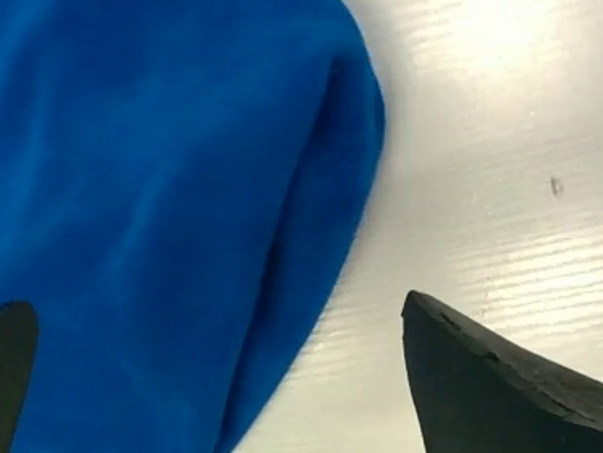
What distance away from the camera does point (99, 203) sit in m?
0.250

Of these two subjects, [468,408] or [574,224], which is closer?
[468,408]

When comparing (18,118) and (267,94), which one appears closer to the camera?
(267,94)

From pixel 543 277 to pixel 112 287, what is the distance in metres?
0.167

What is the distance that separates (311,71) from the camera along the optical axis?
22.8 cm

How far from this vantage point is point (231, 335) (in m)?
0.256

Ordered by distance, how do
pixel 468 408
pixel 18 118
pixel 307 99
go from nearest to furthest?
pixel 468 408
pixel 307 99
pixel 18 118

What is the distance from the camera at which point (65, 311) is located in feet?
0.851

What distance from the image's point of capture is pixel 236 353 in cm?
26.0

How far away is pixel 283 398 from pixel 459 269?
0.096m

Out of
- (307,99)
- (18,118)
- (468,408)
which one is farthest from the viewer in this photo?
(18,118)

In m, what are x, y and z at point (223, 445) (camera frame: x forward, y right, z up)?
(0.286, -0.035, -0.099)

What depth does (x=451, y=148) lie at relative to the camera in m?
0.246

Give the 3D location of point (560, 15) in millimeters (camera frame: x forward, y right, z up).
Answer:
(230, 89, 73)

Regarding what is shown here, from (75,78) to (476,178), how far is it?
0.538ft

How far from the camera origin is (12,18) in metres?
0.258

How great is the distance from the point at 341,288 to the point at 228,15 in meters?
0.118

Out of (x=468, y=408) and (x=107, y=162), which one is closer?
(x=468, y=408)

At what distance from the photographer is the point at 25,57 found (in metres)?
0.259

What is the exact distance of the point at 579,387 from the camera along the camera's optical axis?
9.4 centimetres

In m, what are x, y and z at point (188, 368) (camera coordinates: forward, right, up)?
(0.260, -0.047, -0.058)

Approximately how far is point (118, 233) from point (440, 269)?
128 millimetres

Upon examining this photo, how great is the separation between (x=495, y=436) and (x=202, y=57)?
186mm
